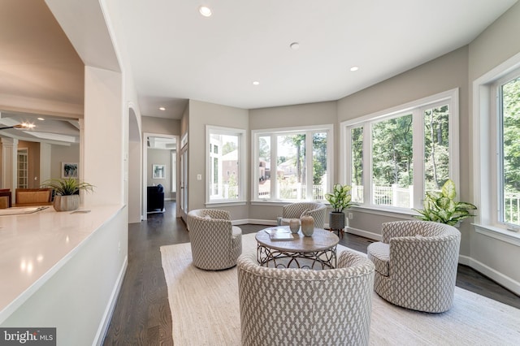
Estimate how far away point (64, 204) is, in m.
2.090
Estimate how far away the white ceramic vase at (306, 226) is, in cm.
269.3
